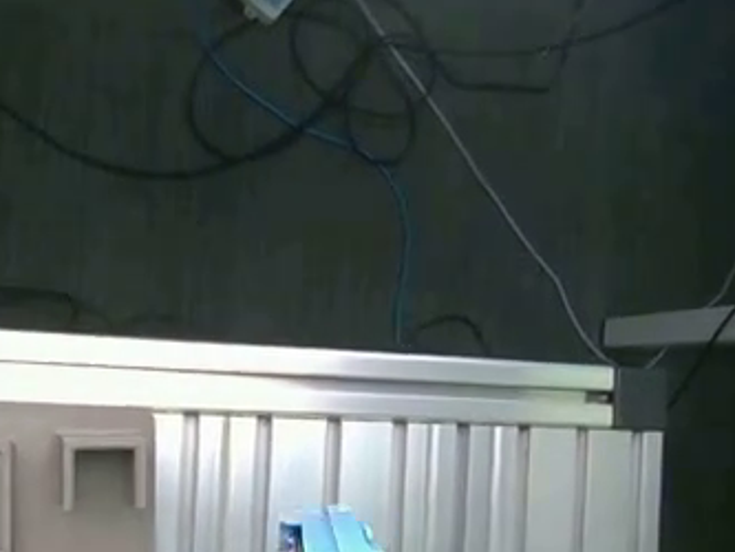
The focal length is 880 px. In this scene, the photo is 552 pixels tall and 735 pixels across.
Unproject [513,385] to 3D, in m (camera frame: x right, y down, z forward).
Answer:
(0.084, 0.064, 0.508)

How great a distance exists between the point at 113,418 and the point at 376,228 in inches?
36.39

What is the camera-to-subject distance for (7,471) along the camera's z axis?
393 mm

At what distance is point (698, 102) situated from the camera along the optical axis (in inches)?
60.05

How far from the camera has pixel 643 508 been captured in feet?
1.72

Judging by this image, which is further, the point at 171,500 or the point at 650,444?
the point at 650,444

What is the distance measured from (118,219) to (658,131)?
0.88 meters

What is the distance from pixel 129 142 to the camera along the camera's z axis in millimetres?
1222

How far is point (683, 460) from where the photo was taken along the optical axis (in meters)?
1.50

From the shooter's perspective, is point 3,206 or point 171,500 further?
point 3,206

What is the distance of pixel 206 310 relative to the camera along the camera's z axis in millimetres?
1230

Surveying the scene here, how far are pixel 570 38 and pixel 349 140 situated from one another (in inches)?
16.13

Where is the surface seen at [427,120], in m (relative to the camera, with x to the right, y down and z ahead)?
(0.088, -0.232, 1.369)

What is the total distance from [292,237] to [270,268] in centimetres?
5.7

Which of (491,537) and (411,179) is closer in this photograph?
(491,537)

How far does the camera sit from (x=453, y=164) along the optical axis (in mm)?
1377

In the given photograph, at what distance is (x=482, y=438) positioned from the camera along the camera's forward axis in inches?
19.64
